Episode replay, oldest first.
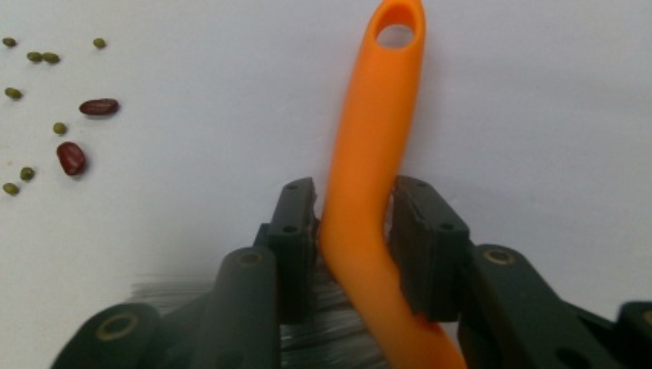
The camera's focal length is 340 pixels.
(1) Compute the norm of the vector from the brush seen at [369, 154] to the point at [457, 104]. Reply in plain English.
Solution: The distance from the brush seen at [369, 154] to the point at [457, 104] is 2.4 in.
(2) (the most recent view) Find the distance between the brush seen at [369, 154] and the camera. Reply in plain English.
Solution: The depth at the brush seen at [369, 154] is 3.5 in.
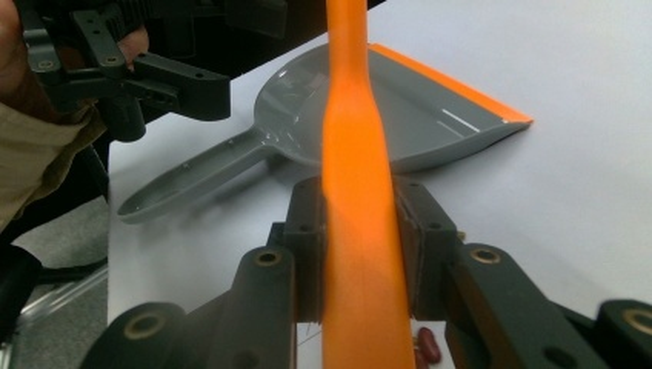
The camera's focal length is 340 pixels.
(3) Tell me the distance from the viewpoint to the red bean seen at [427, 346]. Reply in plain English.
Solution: The red bean seen at [427, 346] lies at roughly 5.7 in from the camera.
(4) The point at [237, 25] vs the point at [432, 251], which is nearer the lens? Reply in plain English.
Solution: Comparing the point at [237, 25] with the point at [432, 251], the nearer to the camera is the point at [432, 251].
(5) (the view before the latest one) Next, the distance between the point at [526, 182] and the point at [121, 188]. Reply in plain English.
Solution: As the crow flies, the point at [526, 182] to the point at [121, 188] is 5.7 in.
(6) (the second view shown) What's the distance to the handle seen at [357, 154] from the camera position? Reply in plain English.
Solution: The camera sees the handle seen at [357, 154] at a depth of 3.4 in.
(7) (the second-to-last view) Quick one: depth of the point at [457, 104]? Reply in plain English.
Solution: The estimated depth of the point at [457, 104] from the camera is 5.1 in.
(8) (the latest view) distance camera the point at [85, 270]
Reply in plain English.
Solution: The point at [85, 270] appears at a camera distance of 45.3 in.
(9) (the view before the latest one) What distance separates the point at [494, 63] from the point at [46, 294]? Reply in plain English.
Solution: The segment joining the point at [494, 63] and the point at [46, 294] has a length of 7.3 in.
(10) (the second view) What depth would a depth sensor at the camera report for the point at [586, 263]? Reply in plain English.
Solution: The estimated depth of the point at [586, 263] from the camera is 5.9 in.
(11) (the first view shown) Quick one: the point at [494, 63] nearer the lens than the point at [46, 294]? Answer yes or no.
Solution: No.
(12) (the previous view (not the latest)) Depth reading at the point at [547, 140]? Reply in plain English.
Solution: Along the camera's viewing axis, the point at [547, 140] is 4.8 in out.
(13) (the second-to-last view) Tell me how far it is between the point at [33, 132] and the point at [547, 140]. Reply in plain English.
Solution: From the point at [33, 132] to the point at [547, 140] it is 8.0 in.
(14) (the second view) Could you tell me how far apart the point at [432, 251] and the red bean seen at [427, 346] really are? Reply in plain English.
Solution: From the point at [432, 251] to the red bean seen at [427, 346] it is 3.9 in.
